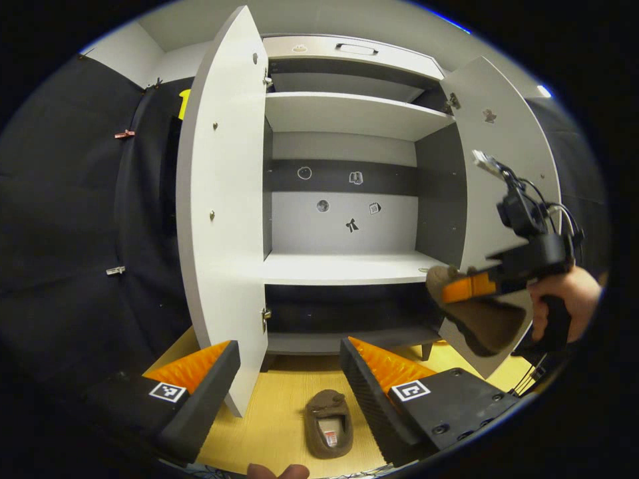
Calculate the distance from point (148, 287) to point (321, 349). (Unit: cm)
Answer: 91.7 cm
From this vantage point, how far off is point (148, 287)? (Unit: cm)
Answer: 77.4 cm
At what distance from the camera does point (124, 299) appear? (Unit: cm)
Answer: 65.5 cm
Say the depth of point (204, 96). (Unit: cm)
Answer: 12.1 cm
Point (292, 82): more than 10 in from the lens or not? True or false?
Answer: true
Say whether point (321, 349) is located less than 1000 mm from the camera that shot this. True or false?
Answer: true
